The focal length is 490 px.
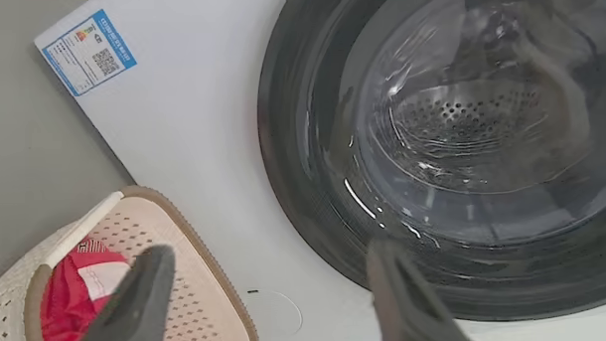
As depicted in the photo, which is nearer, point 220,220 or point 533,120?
point 533,120

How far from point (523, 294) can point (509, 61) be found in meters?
0.26

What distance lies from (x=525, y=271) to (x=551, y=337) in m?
0.88

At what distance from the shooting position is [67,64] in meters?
0.56

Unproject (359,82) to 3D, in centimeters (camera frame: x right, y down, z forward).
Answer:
(5.5, -8.9, 49.2)

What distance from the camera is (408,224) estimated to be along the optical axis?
0.56 metres

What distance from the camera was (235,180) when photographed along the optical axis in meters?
0.59

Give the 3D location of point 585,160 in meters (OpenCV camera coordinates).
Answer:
(0.302, -0.010, 0.530)

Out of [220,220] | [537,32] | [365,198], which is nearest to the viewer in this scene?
[537,32]

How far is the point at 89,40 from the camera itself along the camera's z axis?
1.744ft

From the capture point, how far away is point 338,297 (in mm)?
661

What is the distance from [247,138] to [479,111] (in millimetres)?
255

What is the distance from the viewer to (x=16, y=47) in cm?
54.5

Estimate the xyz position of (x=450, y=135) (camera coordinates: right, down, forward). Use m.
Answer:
(0.162, -0.038, 0.547)

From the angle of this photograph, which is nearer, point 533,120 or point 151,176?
point 533,120

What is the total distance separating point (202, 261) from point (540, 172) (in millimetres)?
391

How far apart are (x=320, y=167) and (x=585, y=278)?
0.31m

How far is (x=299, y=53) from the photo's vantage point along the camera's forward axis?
1.520 ft

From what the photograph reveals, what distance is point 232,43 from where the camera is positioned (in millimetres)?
496

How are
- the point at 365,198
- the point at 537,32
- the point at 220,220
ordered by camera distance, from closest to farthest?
the point at 537,32 → the point at 365,198 → the point at 220,220

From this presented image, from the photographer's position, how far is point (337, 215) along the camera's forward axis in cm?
55.5

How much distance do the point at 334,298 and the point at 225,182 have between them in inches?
8.80

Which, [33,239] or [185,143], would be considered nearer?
[33,239]
